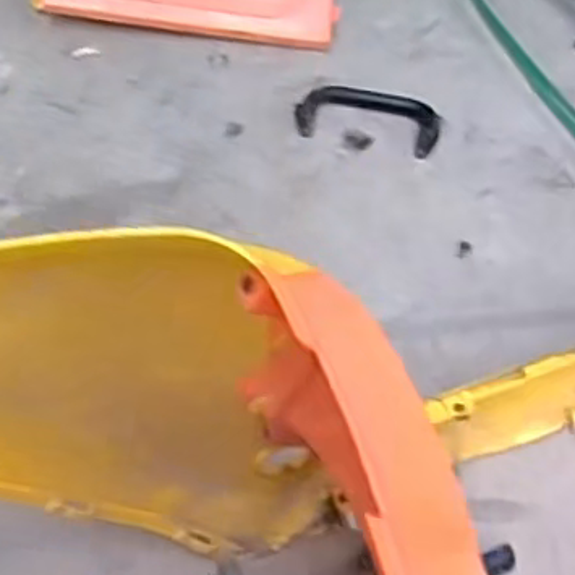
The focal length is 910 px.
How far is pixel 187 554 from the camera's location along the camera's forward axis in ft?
2.455

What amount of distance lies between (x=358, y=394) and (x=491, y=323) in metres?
0.492

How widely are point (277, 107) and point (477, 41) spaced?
0.243 meters

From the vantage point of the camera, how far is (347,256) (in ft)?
2.967

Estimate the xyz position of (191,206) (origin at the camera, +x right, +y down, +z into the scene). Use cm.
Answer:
(-9.9, -8.3, 92.9)

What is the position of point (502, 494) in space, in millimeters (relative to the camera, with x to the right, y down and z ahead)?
(181, 175, 783)

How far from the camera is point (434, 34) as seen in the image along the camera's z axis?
3.404 ft

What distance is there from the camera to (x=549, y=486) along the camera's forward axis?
0.785 metres

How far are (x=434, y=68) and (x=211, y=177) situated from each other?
28.3cm

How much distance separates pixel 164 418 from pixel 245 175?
0.401 metres

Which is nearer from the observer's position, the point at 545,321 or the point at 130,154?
the point at 545,321

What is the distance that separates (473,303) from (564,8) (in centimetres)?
41.1

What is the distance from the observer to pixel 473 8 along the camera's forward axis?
1.054 m

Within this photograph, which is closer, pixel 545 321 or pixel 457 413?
pixel 457 413

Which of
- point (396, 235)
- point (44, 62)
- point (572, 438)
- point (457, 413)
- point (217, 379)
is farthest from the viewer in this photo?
point (44, 62)

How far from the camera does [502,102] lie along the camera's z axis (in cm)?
98.5

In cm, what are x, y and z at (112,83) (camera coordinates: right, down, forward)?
(-19.6, -22.9, 100.3)

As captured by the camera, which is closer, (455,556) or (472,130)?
(455,556)

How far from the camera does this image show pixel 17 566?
745mm

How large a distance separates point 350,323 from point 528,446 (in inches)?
17.14

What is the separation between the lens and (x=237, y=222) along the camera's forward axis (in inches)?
36.36

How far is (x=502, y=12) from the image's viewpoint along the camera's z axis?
1.049 metres

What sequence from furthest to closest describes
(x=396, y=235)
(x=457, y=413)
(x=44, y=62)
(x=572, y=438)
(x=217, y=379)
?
(x=44, y=62)
(x=396, y=235)
(x=572, y=438)
(x=457, y=413)
(x=217, y=379)
